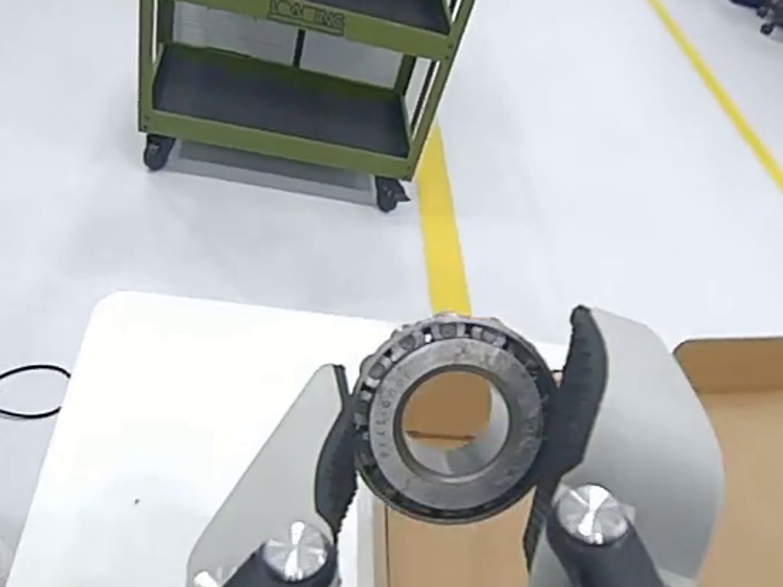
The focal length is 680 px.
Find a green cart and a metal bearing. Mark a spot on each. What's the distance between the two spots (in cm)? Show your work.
Green cart: at (211, 97), depth: about 157.4 cm
Metal bearing: at (471, 482), depth: about 11.9 cm
Difference across the image: about 80.3 cm
Depth difference = 157.4 - 11.9 = 145.5 cm
Straight-line distance = sqrt(difference across the image^2 + depth difference^2) = sqrt(80.3^2 + 145.5^2) = 166.2 cm
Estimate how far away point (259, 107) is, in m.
1.598
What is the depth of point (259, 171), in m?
1.673
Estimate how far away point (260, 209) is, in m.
1.593
